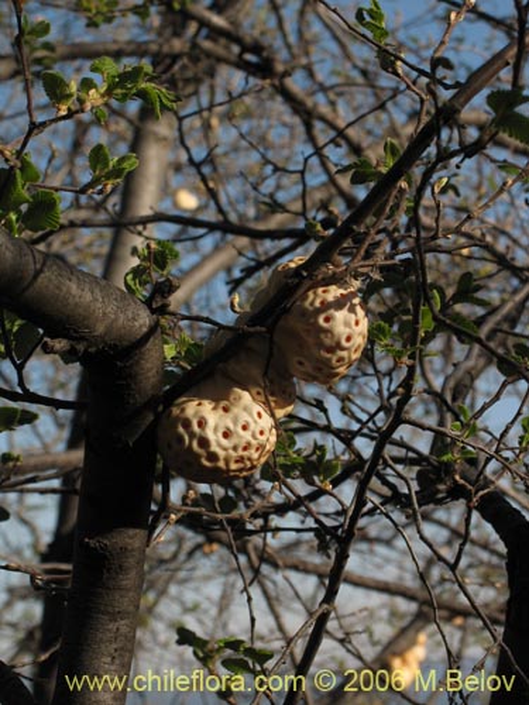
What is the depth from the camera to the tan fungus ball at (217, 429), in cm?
118.9
